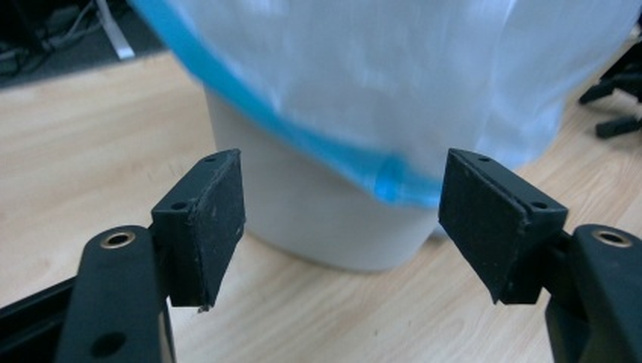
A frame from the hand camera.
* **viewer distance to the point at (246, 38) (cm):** 12
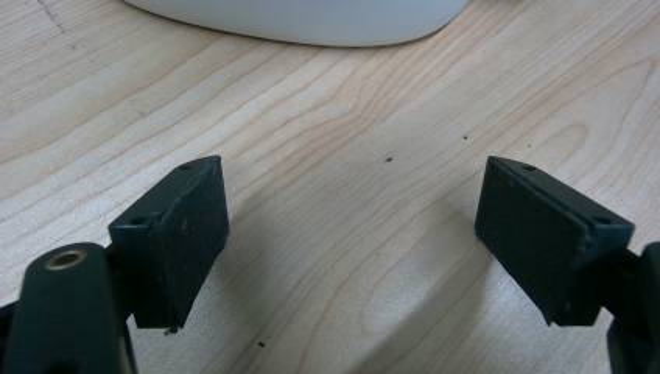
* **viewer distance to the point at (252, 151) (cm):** 11
